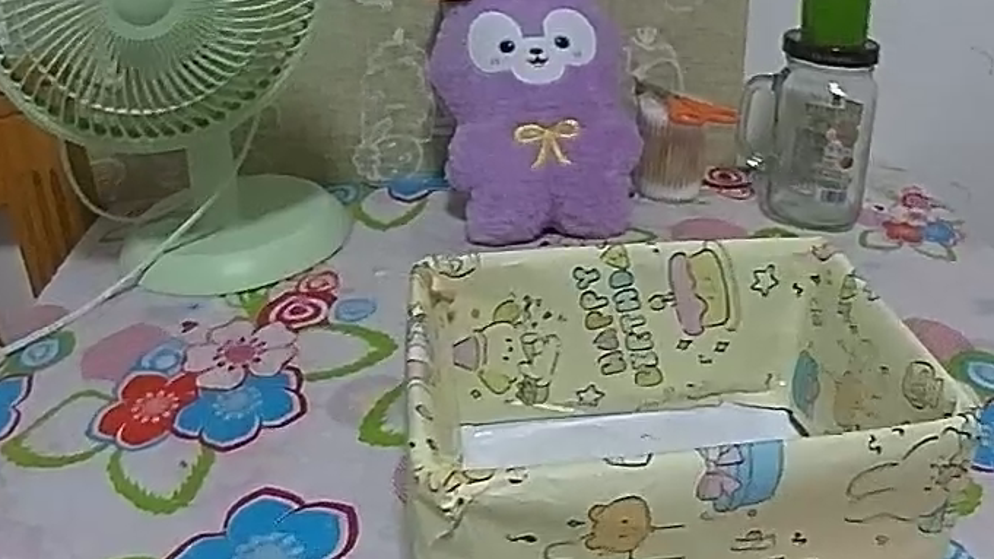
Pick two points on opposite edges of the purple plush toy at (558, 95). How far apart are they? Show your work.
Real size ≈ 12.4 cm
Edges: (453, 115), (624, 84)
Size in pixels = √((624 - 453)² + (115 - 84)²) = 174 px
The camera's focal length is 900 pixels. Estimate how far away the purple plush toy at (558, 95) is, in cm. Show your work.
Depth = focal length · real size / size in pixels = 900 · 12.4 / 174 = 64.1 cm
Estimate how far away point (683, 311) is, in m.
0.409
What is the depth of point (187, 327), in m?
0.535
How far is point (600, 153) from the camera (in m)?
0.611
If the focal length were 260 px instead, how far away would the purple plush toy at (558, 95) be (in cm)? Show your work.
Depth = focal length · real size / size in pixels = 260 · 12.4 / 174 = 18.5 cm
